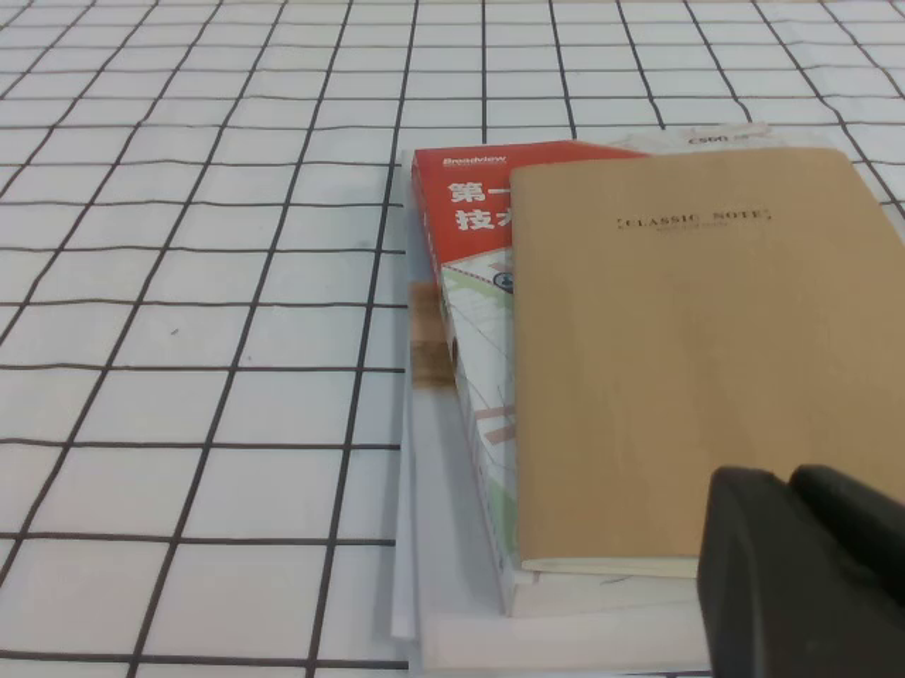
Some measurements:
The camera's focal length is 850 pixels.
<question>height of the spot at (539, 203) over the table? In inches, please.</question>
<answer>1.2 inches</answer>
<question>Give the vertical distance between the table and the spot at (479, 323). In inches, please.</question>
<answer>1.0 inches</answer>
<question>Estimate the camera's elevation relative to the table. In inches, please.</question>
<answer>8.7 inches</answer>
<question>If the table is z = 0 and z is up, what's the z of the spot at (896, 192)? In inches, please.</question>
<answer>0.0 inches</answer>
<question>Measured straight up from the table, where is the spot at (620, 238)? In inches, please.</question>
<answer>1.3 inches</answer>
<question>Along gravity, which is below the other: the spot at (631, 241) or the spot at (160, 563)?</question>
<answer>the spot at (160, 563)</answer>
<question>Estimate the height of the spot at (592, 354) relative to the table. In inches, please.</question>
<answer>1.3 inches</answer>
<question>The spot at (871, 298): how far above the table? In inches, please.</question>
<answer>1.4 inches</answer>
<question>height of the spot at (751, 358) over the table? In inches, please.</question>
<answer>1.4 inches</answer>
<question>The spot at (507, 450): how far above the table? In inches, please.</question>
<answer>1.0 inches</answer>
